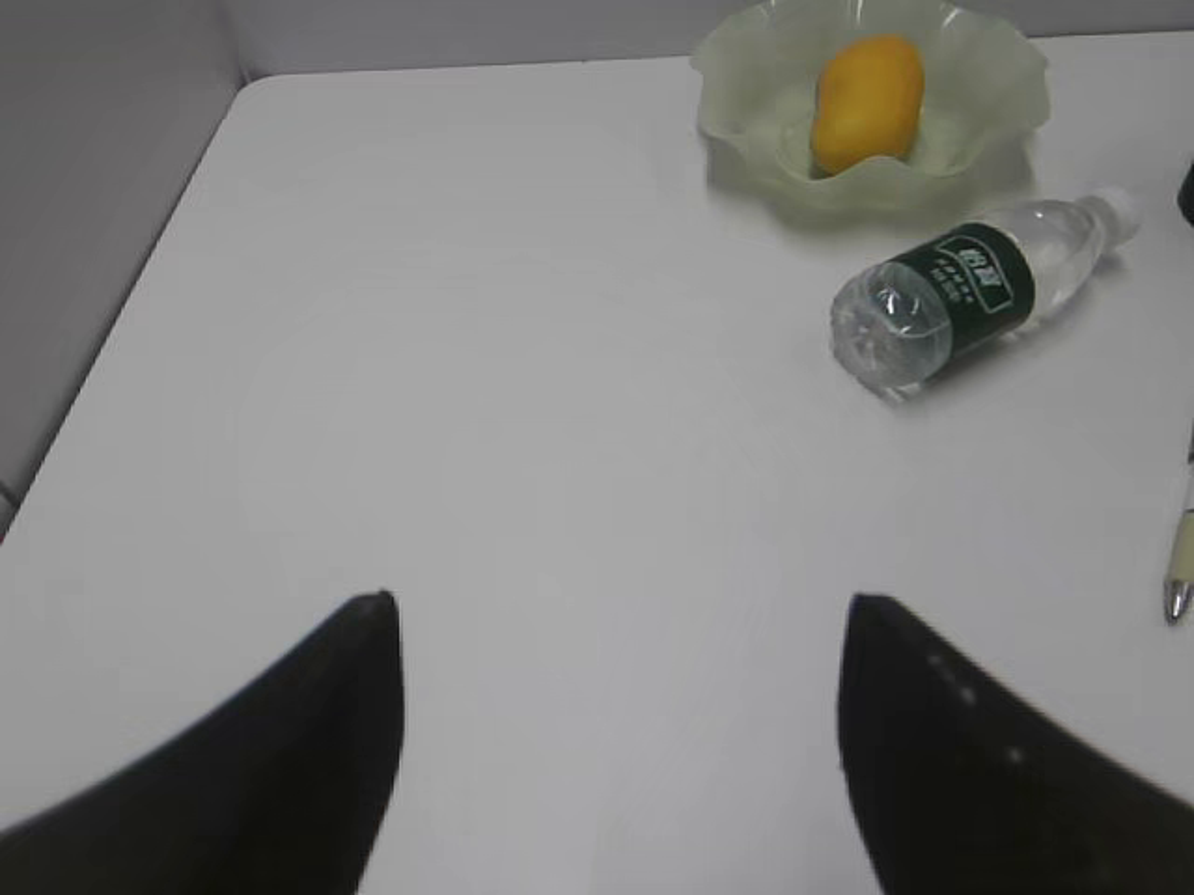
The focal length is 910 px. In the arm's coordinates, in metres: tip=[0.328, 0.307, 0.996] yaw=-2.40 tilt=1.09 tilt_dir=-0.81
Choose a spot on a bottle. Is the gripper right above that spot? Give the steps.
Bottle: pixel (971, 301)
Going straight down, the gripper lands: below the image
Error right in the image ~ 0.159 m
Error up in the image ~ 0.264 m
Image right, in the arm's axes = (cos(yaw), sin(yaw)) = (cos(-2.40), sin(-2.40)) = (-0.737, -0.675)
Image up, in the arm's axes = (-sin(yaw), cos(yaw)) = (0.675, -0.737)
Move = error right * image right + error up * image up = 0.159 * (-0.737, -0.675) + 0.264 * (0.675, -0.737) = (0.061, -0.302) m
Target = tip + move = (0.328, 0.307) + (0.061, -0.302) = (0.389, 0.005) m
Length of the move = sqrt(0.061**2 + (-0.302)**2) = 0.308 m
Lined up (within 0.02 m)? 0.308 >= 0.02, so no
